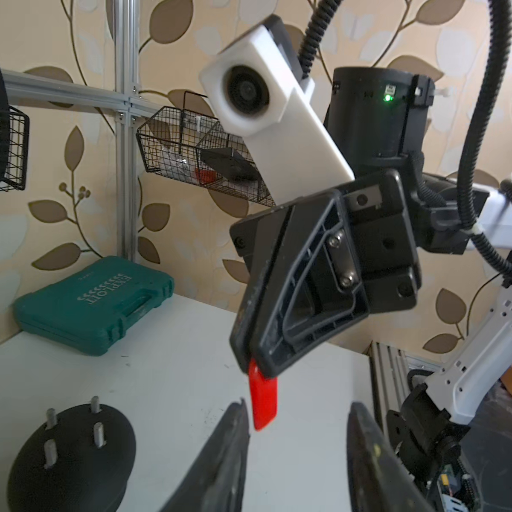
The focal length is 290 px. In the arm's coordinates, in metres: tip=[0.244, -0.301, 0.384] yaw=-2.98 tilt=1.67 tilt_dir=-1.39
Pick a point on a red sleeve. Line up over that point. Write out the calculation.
Red sleeve: pixel (262, 401)
Going straight down, the gripper lands: below the image
Error right in the image ≈ -0.012 m
Error up in the image ≈ 0.011 m
Image right, in the arm's axes = (cos(yaw), sin(yaw)) = (cos(-2.98), sin(-2.98)) = (-0.987, -0.161)
Image up, in the arm's axes = (-sin(yaw), cos(yaw)) = (0.161, -0.987)
Move = error right · image right + error up · image up = -0.012 · (-0.987, -0.161) + 0.011 · (0.161, -0.987) = (0.014, -0.009) m
Goal = tip + move = (0.244, -0.301) + (0.014, -0.009) = (0.258, -0.310) m
Distance to move = √(0.014² + (-0.009)²) = 0.017 m
Lined up before the move (within 0.02 m)? 0.017 < 0.02, so yes
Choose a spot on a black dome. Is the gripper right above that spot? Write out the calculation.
Black dome: pixel (74, 469)
Going straight down, the gripper lands: below the image
Error right in the image ≈ -0.186 m
Error up in the image ≈ 0.131 m
Image right, in the arm's axes = (cos(yaw), sin(yaw)) = (cos(-2.98), sin(-2.98)) = (-0.987, -0.161)
Image up, in the arm's axes = (-sin(yaw), cos(yaw)) = (0.161, -0.987)
Move = error right · image right + error up · image up = -0.186 · (-0.987, -0.161) + 0.131 · (0.161, -0.987) = (0.205, -0.099) m
Goal = tip + move = (0.244, -0.301) + (0.205, -0.099) = (0.449, -0.400) m
Distance to move = √(0.205² + (-0.099)²) = 0.228 m
Lined up (within 0.02 m)? 0.228 ≥ 0.02, so no
